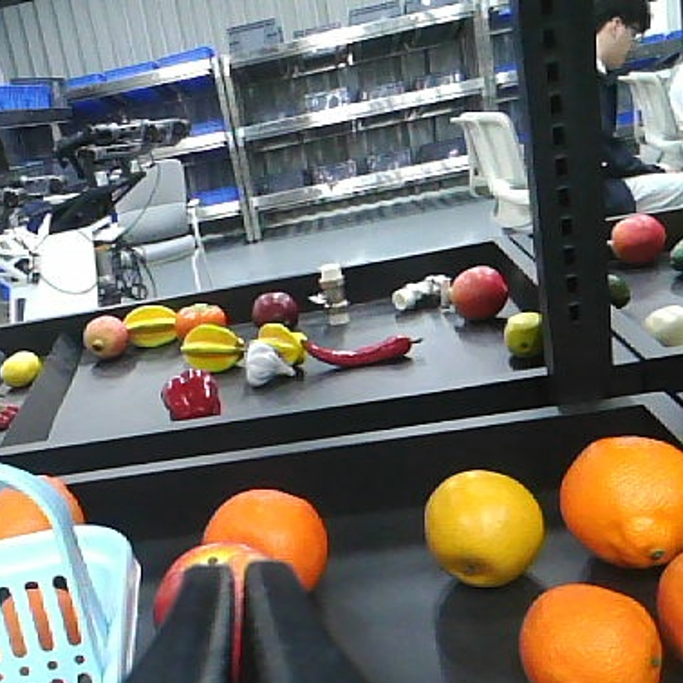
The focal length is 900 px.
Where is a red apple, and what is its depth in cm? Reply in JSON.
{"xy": [477, 288], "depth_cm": 130.3}
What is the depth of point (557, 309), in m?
0.785
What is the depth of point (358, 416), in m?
0.912
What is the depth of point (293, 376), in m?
1.262
